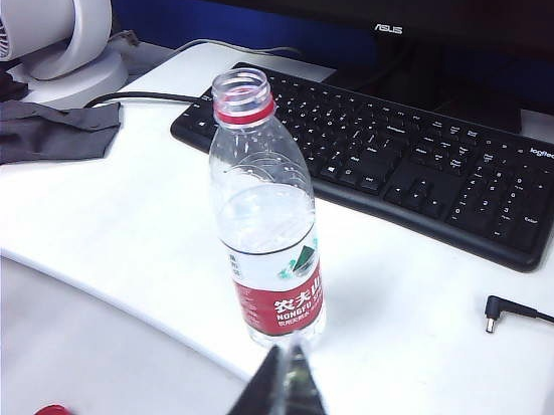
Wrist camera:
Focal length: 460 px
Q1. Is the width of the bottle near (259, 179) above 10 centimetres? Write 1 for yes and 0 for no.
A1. 0

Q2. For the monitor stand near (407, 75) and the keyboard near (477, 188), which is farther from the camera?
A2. The monitor stand is more distant.

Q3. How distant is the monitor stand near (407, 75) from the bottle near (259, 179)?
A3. Around 32.9 centimetres, point to point.

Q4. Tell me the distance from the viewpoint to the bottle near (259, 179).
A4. The depth is 24.9 centimetres.

